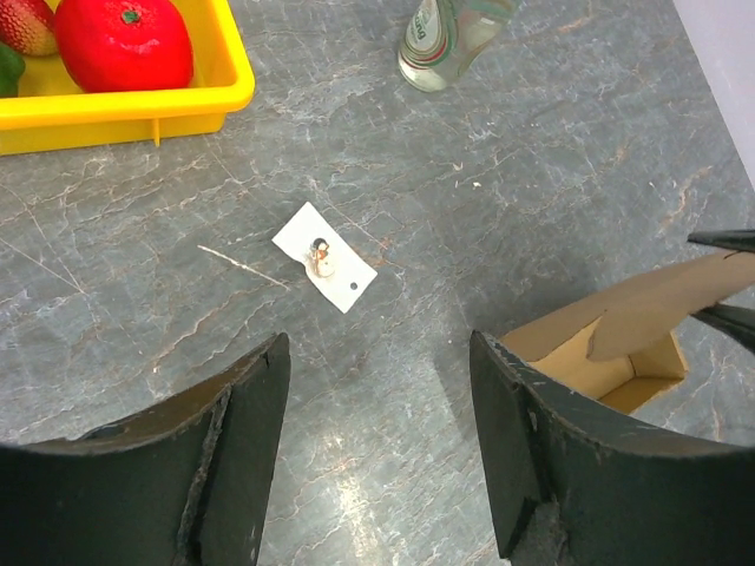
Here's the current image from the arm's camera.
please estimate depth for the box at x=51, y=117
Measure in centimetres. approx. 24.4 cm
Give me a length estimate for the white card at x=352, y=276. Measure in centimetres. approx. 7.8 cm
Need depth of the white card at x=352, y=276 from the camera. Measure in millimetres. approx. 360 mm
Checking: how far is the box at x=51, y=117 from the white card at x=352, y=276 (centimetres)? approx. 20.9 cm
